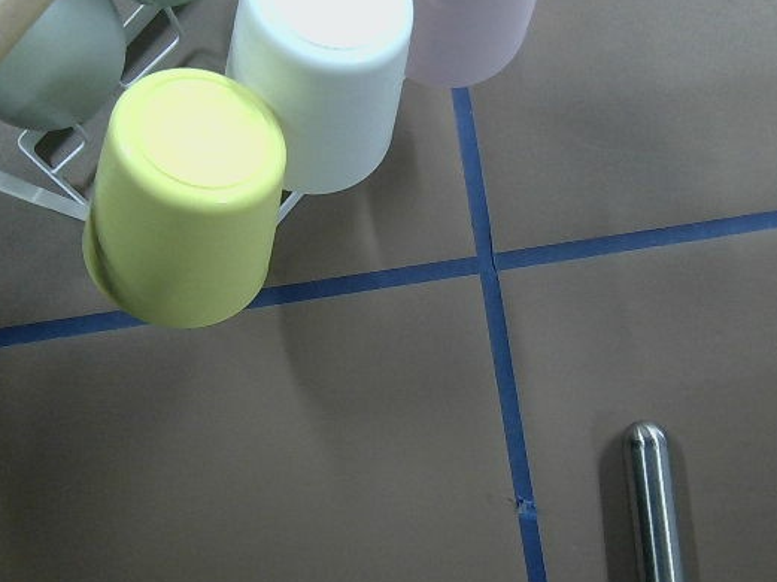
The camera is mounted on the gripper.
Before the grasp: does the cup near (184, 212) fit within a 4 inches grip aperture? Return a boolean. True
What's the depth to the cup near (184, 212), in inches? 8.8 inches
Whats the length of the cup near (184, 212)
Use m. 0.098 meters
